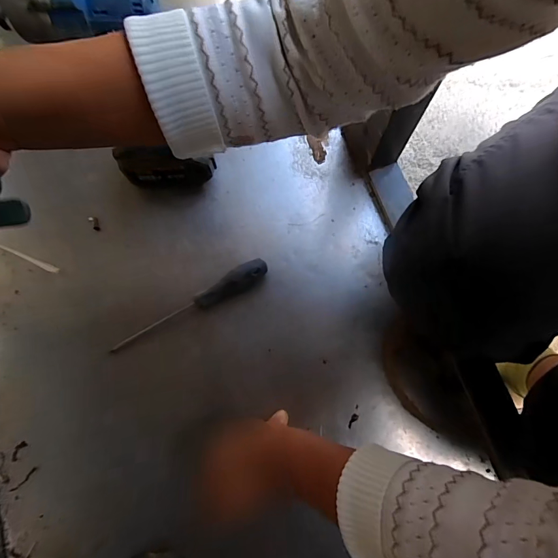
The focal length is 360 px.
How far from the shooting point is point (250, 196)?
510 millimetres

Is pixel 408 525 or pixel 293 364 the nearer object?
pixel 408 525

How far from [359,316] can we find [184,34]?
349 mm

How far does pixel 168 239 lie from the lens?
1.640 ft

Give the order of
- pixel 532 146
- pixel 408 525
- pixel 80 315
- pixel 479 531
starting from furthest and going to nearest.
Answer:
1. pixel 80 315
2. pixel 532 146
3. pixel 408 525
4. pixel 479 531

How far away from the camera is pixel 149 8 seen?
28.4 cm

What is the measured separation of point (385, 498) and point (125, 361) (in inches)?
13.17

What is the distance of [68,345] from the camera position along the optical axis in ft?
1.475

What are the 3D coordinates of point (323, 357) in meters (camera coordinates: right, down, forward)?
(0.055, 0.098, 0.455)

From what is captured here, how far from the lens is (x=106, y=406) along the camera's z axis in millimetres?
425

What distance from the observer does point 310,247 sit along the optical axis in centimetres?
48.4

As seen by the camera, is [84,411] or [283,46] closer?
[283,46]

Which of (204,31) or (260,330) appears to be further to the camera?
(260,330)

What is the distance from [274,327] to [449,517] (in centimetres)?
29.8

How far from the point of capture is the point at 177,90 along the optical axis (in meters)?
0.245

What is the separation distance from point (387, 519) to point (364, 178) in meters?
0.414

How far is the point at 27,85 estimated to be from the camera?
8.17 inches

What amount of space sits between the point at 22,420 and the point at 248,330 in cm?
27.8

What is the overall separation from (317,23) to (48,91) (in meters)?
0.161

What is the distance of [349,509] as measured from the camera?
0.237 m

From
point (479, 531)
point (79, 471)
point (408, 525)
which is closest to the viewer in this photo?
point (479, 531)

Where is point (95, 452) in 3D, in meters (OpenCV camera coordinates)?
(-0.201, 0.190, 0.398)

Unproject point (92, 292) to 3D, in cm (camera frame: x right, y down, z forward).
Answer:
(-24.0, 1.7, 46.8)
